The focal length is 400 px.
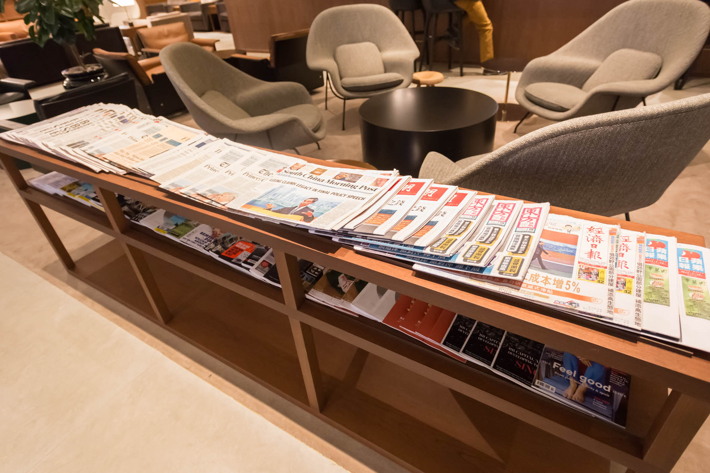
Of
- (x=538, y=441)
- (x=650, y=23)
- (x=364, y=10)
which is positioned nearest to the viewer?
(x=538, y=441)

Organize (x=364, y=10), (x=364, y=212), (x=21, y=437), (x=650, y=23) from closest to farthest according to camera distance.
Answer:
(x=364, y=212) → (x=21, y=437) → (x=650, y=23) → (x=364, y=10)

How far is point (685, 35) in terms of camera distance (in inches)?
86.7

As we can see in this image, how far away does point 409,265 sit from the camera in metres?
0.74

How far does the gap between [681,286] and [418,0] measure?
184 inches

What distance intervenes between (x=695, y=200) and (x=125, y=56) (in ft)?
13.6

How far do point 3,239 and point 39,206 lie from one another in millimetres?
865

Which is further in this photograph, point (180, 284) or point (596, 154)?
point (180, 284)

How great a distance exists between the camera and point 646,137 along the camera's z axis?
1.05 m

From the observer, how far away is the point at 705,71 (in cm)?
382

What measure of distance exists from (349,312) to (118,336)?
1122mm

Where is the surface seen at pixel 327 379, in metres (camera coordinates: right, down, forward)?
(-0.09, 0.45, 1.26)

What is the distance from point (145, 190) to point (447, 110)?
174cm

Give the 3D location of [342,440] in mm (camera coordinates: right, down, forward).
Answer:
(-35, 603, 1165)

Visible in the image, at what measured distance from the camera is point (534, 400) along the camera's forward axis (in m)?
0.74

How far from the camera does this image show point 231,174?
105 cm

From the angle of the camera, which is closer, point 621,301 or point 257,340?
point 621,301

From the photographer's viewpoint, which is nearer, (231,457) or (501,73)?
(231,457)

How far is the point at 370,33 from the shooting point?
3.54 metres

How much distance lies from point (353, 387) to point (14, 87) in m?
4.32

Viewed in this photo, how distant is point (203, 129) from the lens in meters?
2.31

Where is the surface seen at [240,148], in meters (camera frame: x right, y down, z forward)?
(-0.34, -0.26, 1.19)

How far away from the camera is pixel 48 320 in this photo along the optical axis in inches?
66.1
